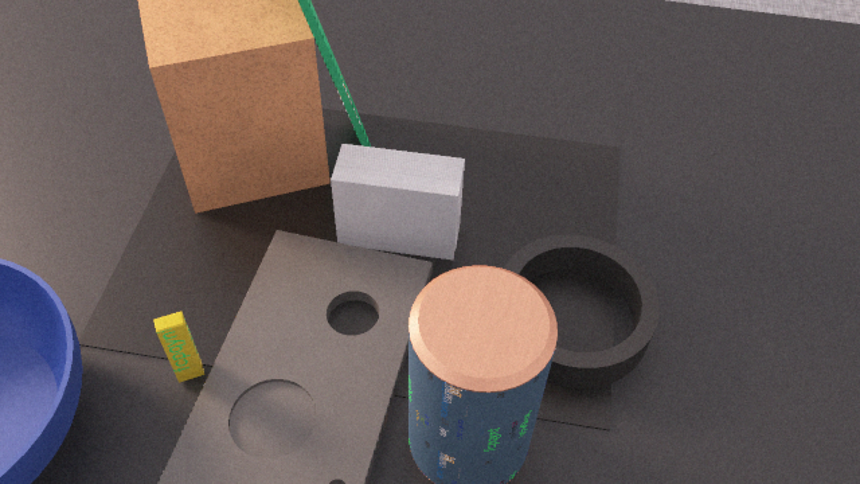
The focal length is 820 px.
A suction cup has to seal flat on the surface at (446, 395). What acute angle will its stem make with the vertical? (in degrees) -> 90°
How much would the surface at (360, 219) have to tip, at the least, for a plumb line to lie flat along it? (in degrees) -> 0°
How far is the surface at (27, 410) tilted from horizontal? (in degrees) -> 0°
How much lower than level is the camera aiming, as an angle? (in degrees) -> 52°
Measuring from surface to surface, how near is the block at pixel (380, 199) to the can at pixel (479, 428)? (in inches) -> 3.6 in
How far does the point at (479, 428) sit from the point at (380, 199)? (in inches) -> 6.9 in
